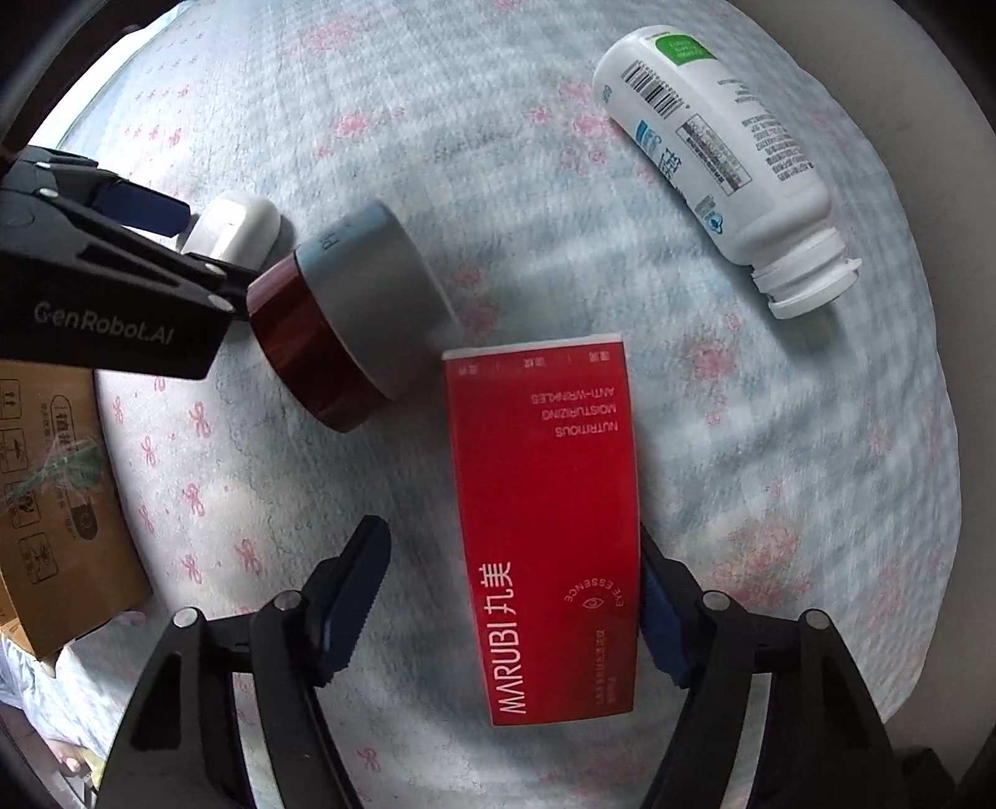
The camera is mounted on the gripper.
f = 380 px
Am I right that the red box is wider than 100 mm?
No

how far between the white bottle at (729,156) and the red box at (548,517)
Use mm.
114 mm

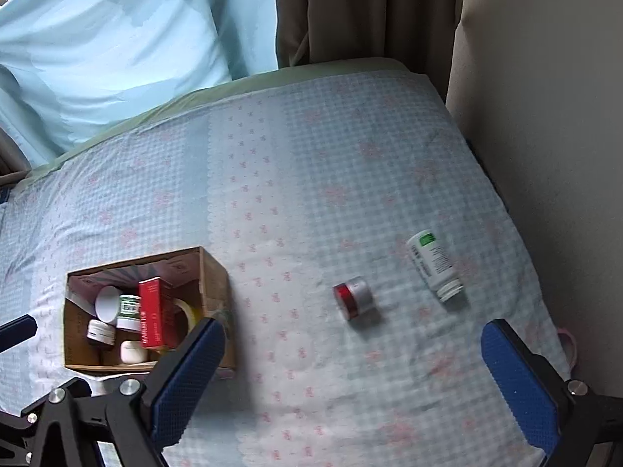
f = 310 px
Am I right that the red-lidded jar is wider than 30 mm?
Yes

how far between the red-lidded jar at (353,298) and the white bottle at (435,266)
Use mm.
126 mm

